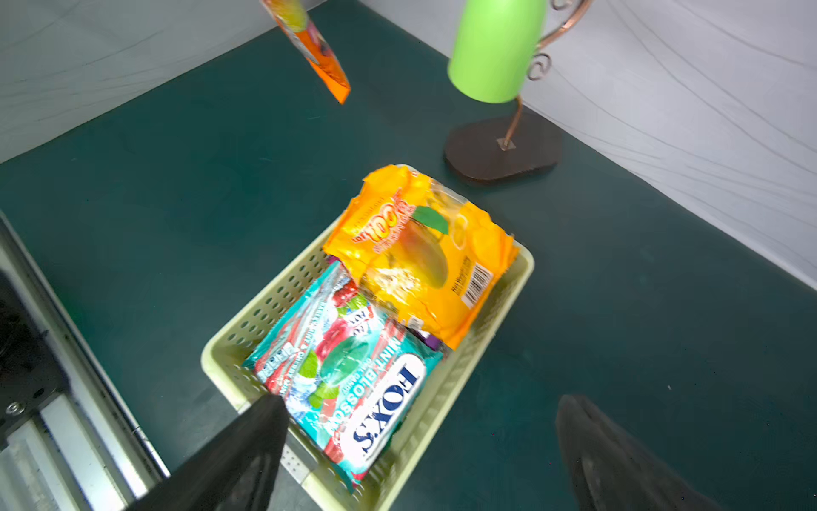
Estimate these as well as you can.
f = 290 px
Query: is the pale yellow-green basket at x=211, y=358 left of my fingertips?
Result: yes
Query: Direction check: does moving the yellow-orange mango bag at x=424, y=256 to the pale yellow-green basket at x=211, y=358 mean going left or right in the image?
Result: left
Query: i'm wondering: would 6 cm forward leave the fingertips short of the pale yellow-green basket at x=211, y=358?
Result: yes
Query: Would 40 cm of travel straight ahead put the fingertips short of the yellow-orange mango bag at x=424, y=256?
Result: no
Query: The pale yellow-green basket at x=211, y=358 remains still. In the picture, must the yellow-orange mango bag at x=424, y=256 travel down or up to get to it?
Result: down
